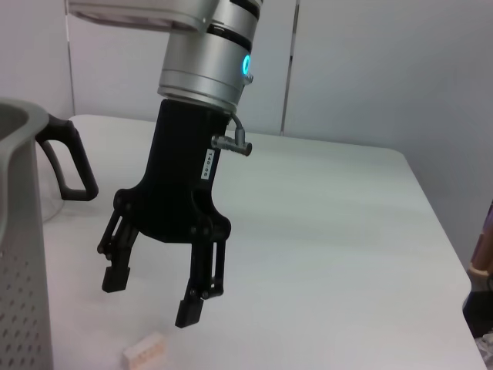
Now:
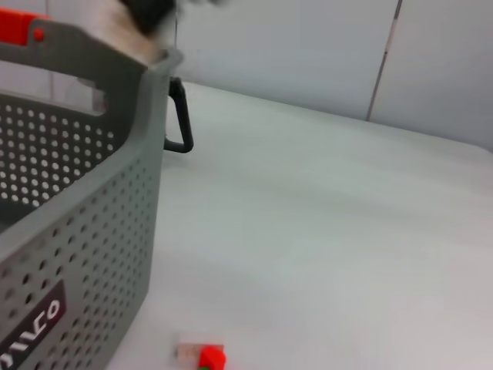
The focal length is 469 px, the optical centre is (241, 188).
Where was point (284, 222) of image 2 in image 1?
hidden
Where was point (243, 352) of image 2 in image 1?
out of view
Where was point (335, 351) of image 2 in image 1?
out of view
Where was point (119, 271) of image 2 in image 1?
out of view
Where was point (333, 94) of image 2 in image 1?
[244, 112]
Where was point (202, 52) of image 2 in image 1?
[102, 81]
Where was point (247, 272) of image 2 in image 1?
[170, 332]
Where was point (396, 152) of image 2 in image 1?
[312, 165]
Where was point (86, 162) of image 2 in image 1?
out of view
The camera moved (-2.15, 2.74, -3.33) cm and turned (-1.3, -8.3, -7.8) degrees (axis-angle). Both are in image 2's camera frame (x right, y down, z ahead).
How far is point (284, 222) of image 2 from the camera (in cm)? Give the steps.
In image 1: hidden, so can't triangulate
Estimated depth ≈ 50.7 cm
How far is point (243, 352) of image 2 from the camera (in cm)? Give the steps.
In image 1: out of view, so can't triangulate
Estimated depth ≈ 34.2 cm
